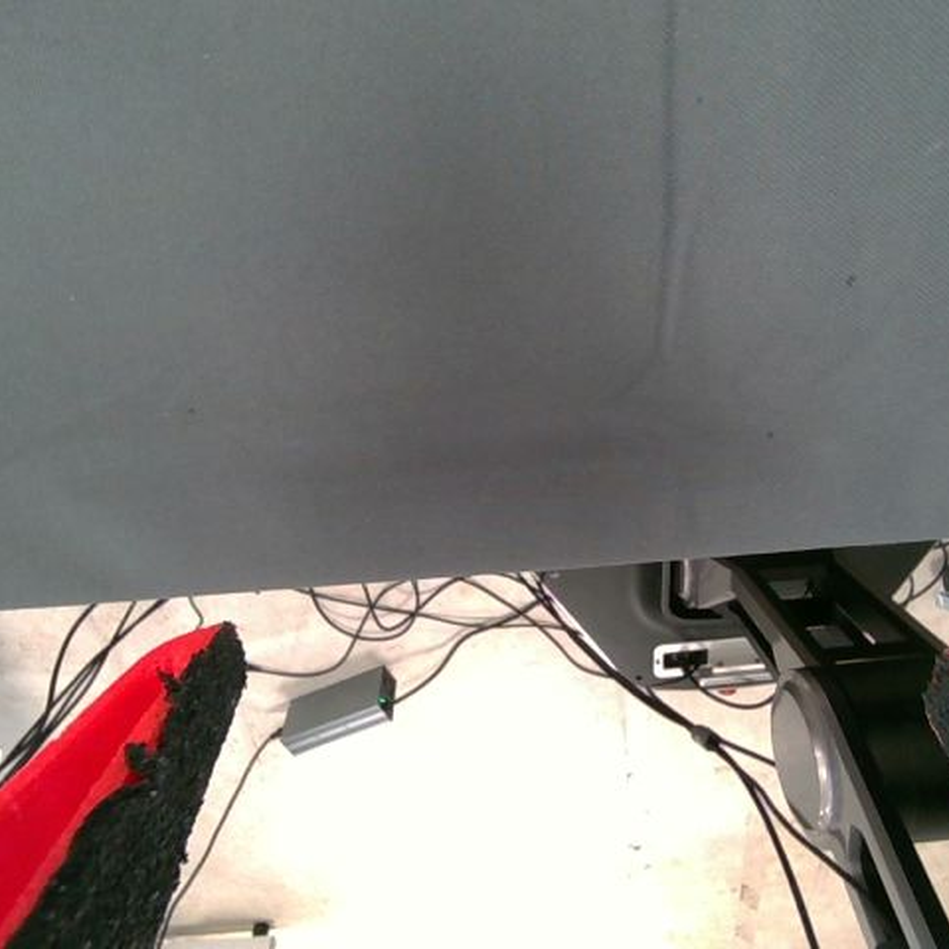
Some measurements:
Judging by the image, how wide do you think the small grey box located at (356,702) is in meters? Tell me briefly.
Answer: roughly 0.1 m
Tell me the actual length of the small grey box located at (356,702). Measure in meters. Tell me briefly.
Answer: 0.2 m or so.
